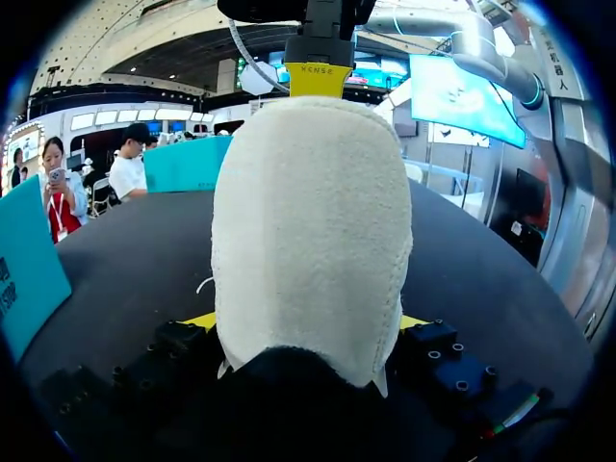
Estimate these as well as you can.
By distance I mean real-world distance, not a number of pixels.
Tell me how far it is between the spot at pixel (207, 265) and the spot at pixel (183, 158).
Roughly 408 millimetres
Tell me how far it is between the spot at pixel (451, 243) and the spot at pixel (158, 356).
Roughly 342 millimetres
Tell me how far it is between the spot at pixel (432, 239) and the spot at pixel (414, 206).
Roughly 173 millimetres
